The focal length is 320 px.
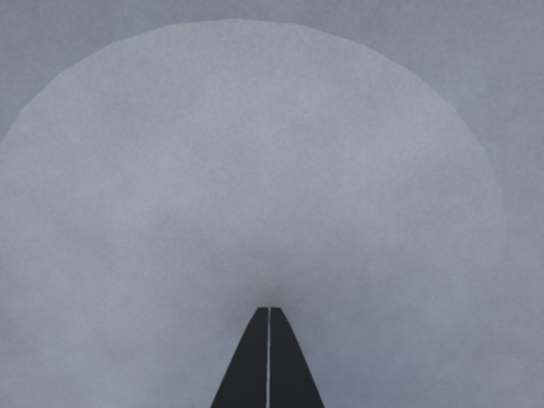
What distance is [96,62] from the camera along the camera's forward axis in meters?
0.064

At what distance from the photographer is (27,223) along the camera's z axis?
8.2 cm

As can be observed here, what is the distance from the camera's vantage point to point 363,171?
7.6 cm

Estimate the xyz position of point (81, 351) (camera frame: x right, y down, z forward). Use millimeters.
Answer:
(-62, 48, 104)

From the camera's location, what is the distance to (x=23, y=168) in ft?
0.245

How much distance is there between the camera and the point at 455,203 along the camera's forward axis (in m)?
0.080

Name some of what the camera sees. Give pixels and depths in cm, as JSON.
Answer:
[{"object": "plate", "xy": [272, 198], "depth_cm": 7.9}]

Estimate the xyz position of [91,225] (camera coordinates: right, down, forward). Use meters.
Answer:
(-0.047, 0.006, 0.082)

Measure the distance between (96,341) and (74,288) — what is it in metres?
0.022

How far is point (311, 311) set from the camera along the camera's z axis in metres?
0.096

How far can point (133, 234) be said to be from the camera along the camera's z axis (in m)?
0.083

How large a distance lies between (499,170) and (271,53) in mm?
59

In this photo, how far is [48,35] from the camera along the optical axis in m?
0.061
